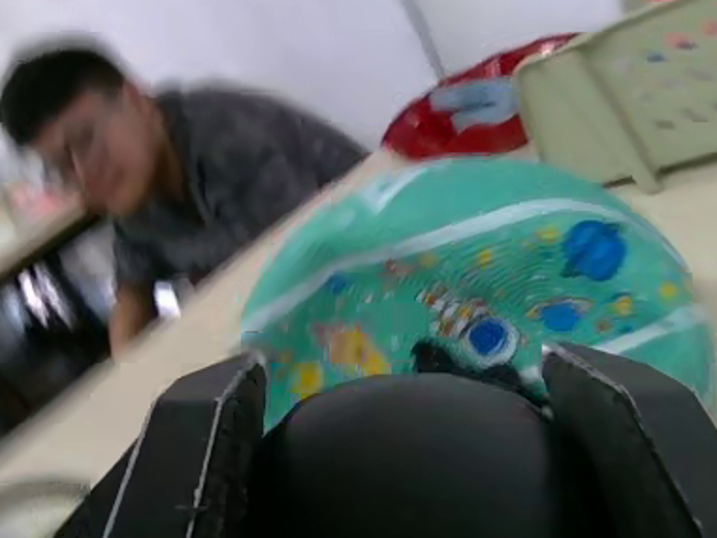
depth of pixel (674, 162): 19.3 inches.
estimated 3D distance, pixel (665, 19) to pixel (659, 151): 3.3 inches.
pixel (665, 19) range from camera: 17.5 inches.
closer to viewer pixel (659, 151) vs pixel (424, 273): Pixel (424, 273).
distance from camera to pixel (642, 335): 8.9 inches.
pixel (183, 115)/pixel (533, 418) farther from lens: Pixel (183, 115).
